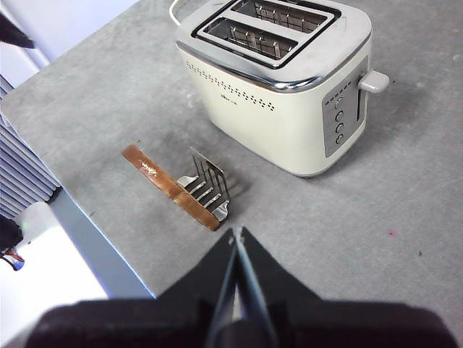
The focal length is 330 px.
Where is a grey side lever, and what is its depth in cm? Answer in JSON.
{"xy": [372, 81], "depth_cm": 36.8}
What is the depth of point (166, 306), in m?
0.056
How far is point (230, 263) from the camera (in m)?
0.099
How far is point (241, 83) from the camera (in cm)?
37.8
